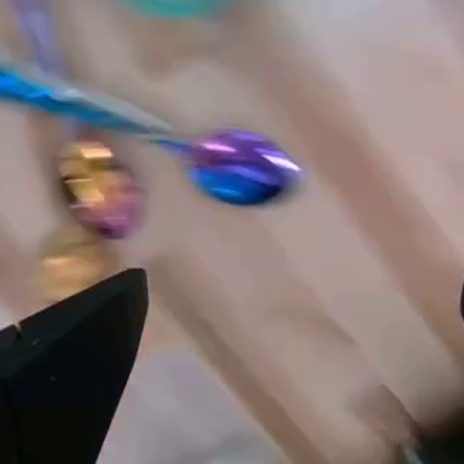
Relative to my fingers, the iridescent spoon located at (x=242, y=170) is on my left.
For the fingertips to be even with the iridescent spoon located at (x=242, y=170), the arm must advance 17.0 cm.
